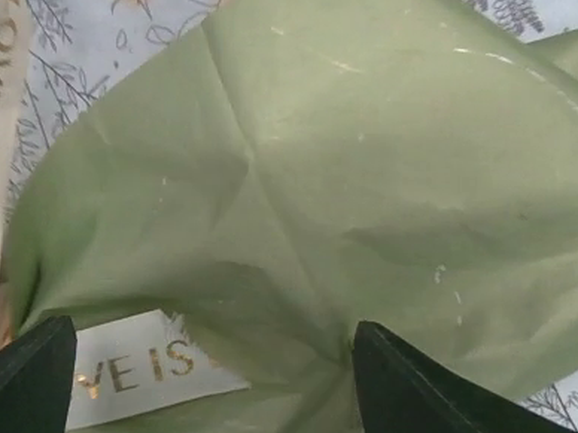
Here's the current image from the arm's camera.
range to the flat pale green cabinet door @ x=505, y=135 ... No flat pale green cabinet door in view
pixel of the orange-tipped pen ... Not found
